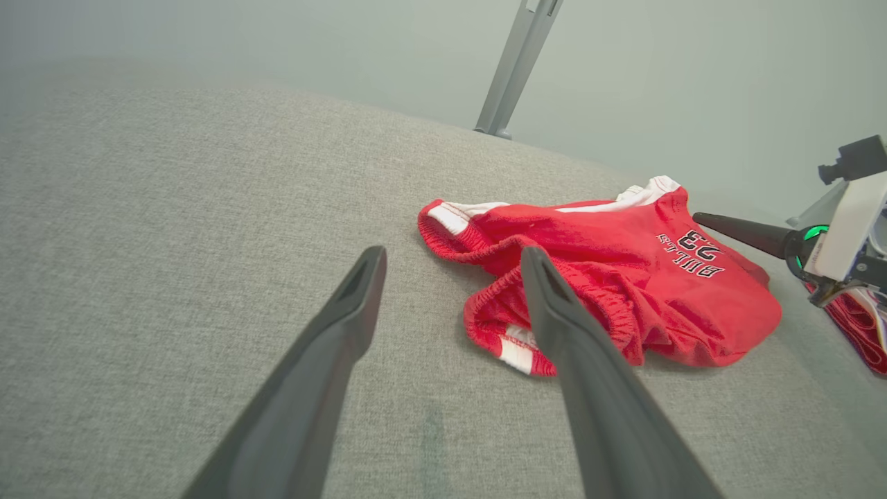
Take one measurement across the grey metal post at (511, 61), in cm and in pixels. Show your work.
True span ≈ 6.8 cm
Edges: (499, 57), (532, 70)
Apparent span = sqrt((532 - 499)^2 + (70 - 57)^2) = 35 px
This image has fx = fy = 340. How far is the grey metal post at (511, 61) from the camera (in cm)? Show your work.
Depth = focal length * true span / apparent span = 340 * 6.8 / 35 = 66.1 cm
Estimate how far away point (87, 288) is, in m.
0.156
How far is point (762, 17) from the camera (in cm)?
58.9
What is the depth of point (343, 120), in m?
0.328
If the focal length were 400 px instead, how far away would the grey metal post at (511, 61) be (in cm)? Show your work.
Depth = focal length * true span / apparent span = 400 * 6.8 / 35 = 77.7 cm
